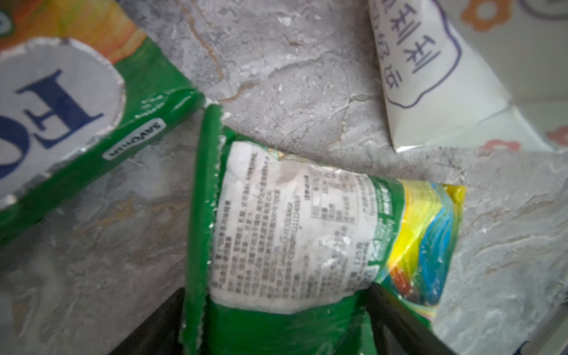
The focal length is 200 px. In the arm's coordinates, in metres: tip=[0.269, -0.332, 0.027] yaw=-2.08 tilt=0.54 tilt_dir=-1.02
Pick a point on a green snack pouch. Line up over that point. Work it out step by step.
Green snack pouch: at (302, 231)
Spot straight below the gripper: (272, 280)
Offset right in the image ≈ 0.002 m
Offset up in the image ≈ 0.034 m
Image right, in the arm's axes = (cos(yaw), sin(yaw)) = (cos(-2.08), sin(-2.08)) = (-0.487, -0.873)
Image up, in the arm's axes = (-sin(yaw), cos(yaw)) = (0.873, -0.487)
Move = offset right · image right + offset up · image up = 0.002 · (-0.487, -0.873) + 0.034 · (0.873, -0.487) = (0.029, -0.018) m
New position = tip + move = (0.269, -0.332) + (0.029, -0.018) = (0.298, -0.350) m
Distance to move = √(0.029² + (-0.018)²) = 0.034 m
Lined up already (within 0.02 m)? 0.034 ≥ 0.02, so no
